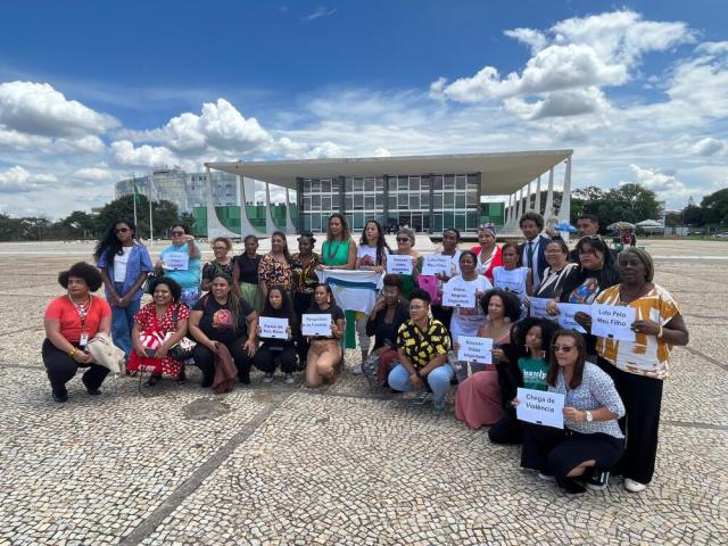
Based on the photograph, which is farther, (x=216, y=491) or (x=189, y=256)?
(x=189, y=256)

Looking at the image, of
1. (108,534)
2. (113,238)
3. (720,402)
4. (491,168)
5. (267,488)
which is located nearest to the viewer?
(108,534)

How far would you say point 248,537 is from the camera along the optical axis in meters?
2.57

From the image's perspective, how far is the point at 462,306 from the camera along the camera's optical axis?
4680 mm

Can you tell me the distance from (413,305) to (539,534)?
88.9 inches

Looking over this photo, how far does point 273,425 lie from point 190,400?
3.88 feet

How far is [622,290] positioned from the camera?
3.14 m

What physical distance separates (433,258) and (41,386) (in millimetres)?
4798

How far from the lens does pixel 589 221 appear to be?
547cm

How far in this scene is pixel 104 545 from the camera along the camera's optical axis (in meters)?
2.50

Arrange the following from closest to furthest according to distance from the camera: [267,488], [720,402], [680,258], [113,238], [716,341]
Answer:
[267,488] → [720,402] → [113,238] → [716,341] → [680,258]

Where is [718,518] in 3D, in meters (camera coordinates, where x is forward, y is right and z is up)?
(2.74, 2.20, -1.52)

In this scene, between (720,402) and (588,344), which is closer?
(588,344)

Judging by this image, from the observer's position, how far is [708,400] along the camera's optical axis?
15.2 ft

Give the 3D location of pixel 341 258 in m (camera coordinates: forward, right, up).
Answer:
(5.82, -0.29, 0.19)

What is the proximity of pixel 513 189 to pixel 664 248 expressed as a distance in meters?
25.3

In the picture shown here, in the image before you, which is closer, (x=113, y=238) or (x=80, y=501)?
(x=80, y=501)

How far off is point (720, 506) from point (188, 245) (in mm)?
5942

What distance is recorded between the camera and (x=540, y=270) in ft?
16.2

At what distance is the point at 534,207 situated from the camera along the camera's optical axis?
1977 inches

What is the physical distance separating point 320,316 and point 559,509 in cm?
299

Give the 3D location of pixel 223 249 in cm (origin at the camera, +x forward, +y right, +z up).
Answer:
(581, -184, 31)

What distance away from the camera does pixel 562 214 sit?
37.6m
